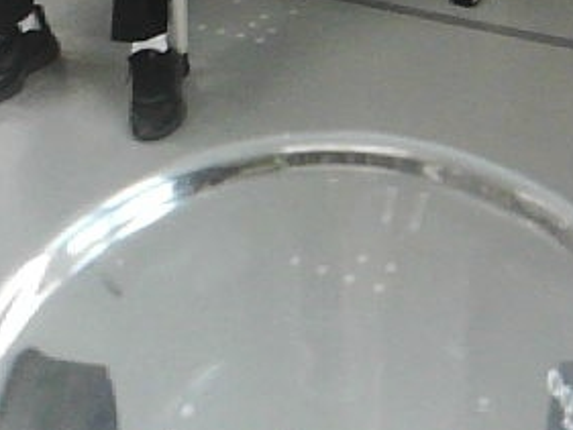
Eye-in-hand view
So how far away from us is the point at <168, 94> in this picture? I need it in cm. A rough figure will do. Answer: 202
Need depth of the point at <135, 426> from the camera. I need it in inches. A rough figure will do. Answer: 4
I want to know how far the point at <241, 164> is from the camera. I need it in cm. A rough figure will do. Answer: 12
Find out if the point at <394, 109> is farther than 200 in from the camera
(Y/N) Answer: N
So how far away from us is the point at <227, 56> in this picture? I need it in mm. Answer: 2282
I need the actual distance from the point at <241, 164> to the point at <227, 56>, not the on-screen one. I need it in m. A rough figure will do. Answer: 2.19
